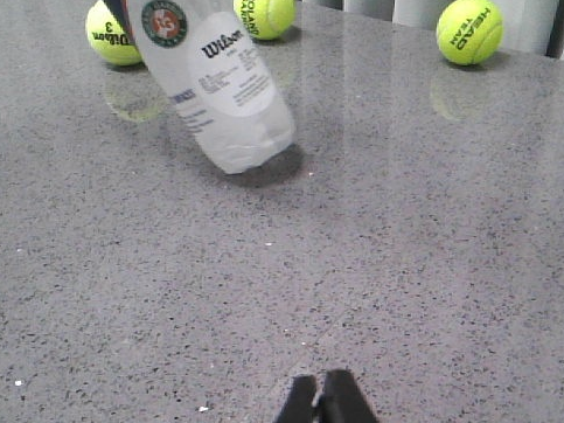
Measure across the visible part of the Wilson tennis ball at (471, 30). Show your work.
Physical size ≈ 6.6 cm
Endpoints: (436, 30), (502, 30)
Apparent size = 502 − 436 = 66 px
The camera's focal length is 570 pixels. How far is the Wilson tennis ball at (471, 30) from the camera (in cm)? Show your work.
Distance from the camera = focal length × physical size / apparent size = 570 × 6.6 / 66 = 57.0 cm
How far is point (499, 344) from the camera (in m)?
0.325
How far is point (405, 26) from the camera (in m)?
0.702
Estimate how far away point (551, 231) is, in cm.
40.1
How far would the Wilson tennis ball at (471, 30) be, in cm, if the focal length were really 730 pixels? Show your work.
Distance from the camera = focal length × physical size / apparent size = 730 × 6.6 / 66 = 73.0 cm
